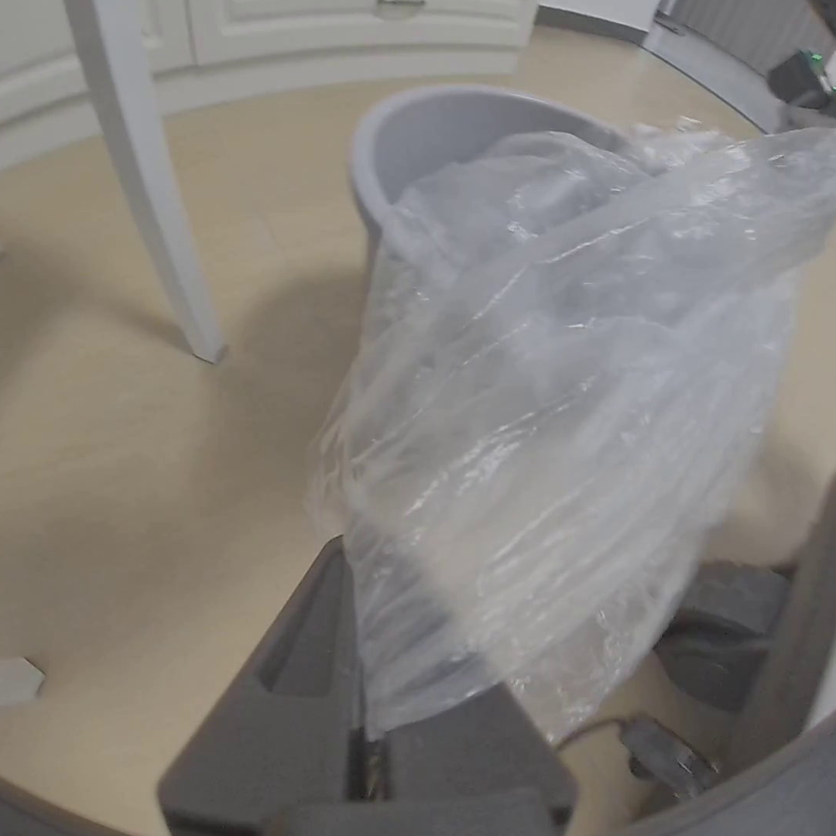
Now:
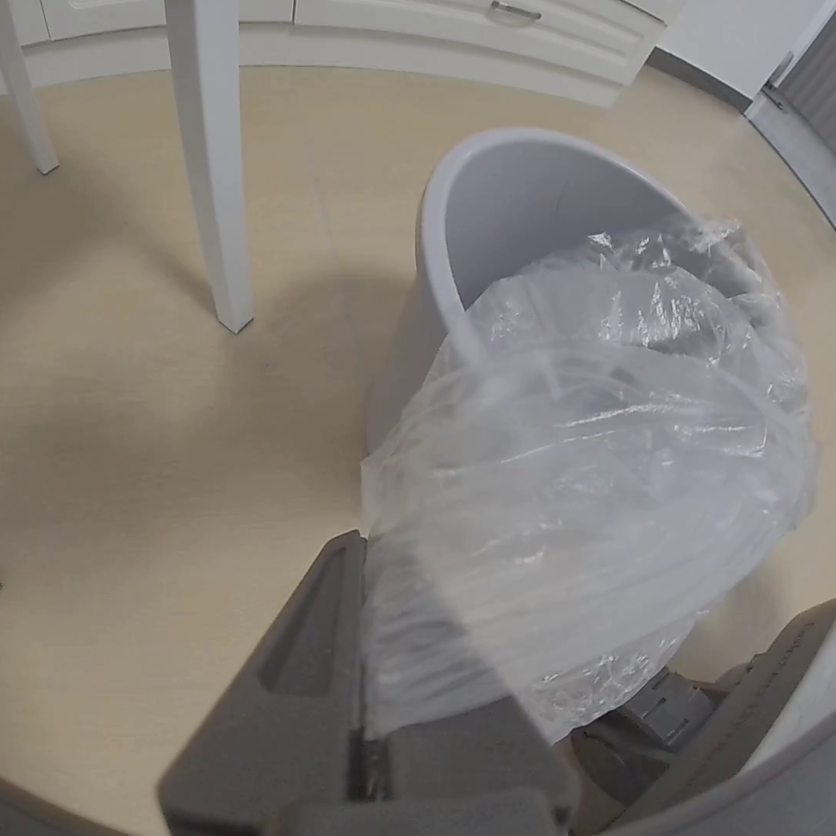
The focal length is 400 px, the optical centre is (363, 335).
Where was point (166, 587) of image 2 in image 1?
[210, 628]
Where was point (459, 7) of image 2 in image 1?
[348, 13]
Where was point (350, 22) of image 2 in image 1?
[250, 52]
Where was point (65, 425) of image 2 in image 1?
[68, 494]
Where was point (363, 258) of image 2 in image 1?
[317, 263]
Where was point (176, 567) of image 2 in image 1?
[214, 605]
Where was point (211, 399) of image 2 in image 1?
[205, 430]
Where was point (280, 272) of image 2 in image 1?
[242, 296]
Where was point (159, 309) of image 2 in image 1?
[133, 359]
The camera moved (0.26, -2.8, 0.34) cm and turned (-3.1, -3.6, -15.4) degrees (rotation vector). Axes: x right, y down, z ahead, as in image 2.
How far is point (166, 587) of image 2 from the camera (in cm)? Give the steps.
Match in image 1: (210, 628)
Lens distortion: too large to triangulate
Depth ≈ 25.9 cm
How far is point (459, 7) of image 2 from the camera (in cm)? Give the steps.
Match in image 1: (348, 13)
Lens distortion: too large to triangulate
Depth ≈ 57.4 cm
